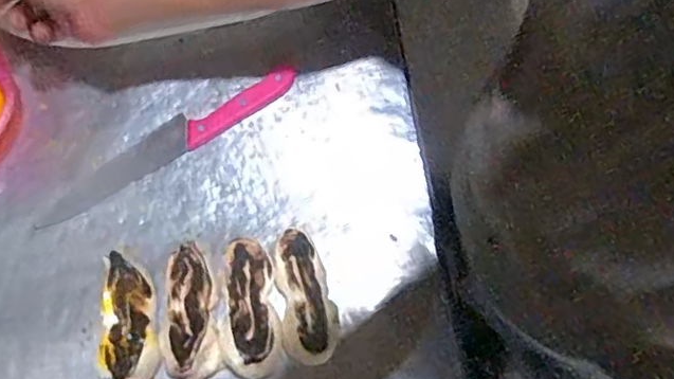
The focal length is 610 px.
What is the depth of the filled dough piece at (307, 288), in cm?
50.4
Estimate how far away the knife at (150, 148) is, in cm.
56.6
